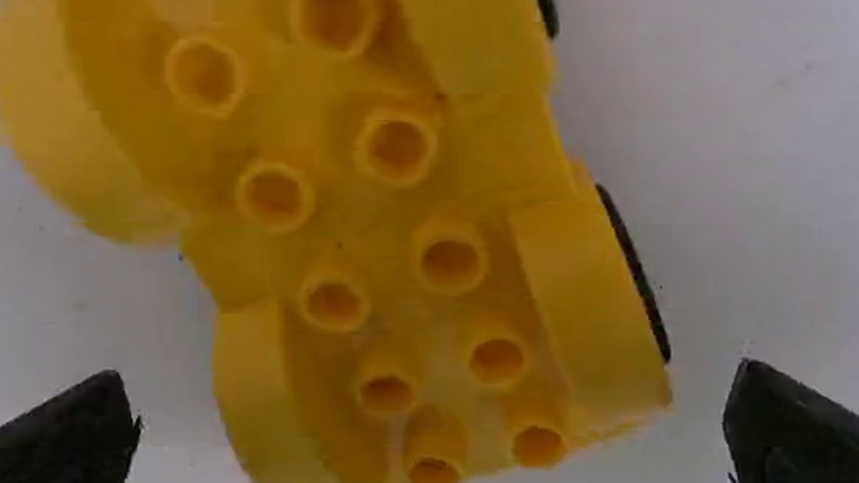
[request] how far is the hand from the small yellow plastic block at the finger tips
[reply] 5.8 centimeters.
